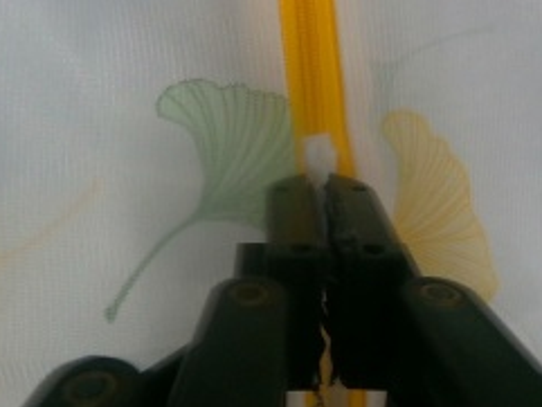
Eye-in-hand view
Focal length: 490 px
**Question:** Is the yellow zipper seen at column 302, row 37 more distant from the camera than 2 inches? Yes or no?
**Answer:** yes

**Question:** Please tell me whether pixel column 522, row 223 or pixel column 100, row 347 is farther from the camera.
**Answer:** pixel column 522, row 223

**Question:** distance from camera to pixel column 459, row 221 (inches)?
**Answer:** 5.2

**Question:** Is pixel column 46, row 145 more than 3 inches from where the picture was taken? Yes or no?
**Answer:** yes

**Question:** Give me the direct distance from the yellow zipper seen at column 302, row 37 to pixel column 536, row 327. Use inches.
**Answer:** 4.6

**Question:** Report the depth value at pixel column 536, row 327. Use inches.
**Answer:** 6.2

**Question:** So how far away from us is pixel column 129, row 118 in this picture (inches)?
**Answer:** 4.4

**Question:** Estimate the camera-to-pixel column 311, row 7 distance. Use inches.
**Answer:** 4.5

